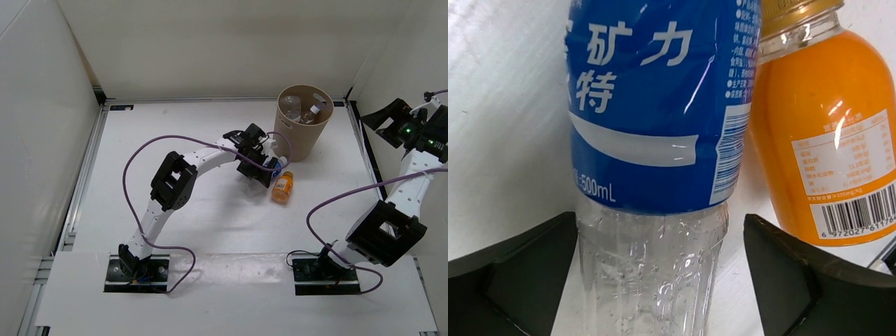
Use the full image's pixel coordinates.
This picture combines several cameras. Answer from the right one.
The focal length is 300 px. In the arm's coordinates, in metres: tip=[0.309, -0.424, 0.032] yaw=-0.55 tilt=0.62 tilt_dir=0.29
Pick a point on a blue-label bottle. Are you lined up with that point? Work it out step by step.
Blue-label bottle: pixel (661, 100)
Where the gripper would land if it went straight down: (645, 203)
Error right in the image ≈ -0.016 m (measured parallel to the ground, though from here the point appears right of the landing spot)
Error up in the image ≈ 0.066 m
Image right, in the arm's axes = (cos(yaw), sin(yaw)) = (cos(-0.55), sin(-0.55)) = (0.853, -0.523)
Image up, in the arm's axes = (-sin(yaw), cos(yaw)) = (0.523, 0.853)
Move = error right * image right + error up * image up = -0.016 * (0.853, -0.523) + 0.066 * (0.523, 0.853) = (0.021, 0.065) m
New position = tip + move = (0.309, -0.424) + (0.021, 0.065) = (0.330, -0.359) m
Distance to move = sqrt(0.021^2 + 0.065^2) = 0.068 m
Lined up (within 0.02 m)? 0.068 >= 0.02, so no
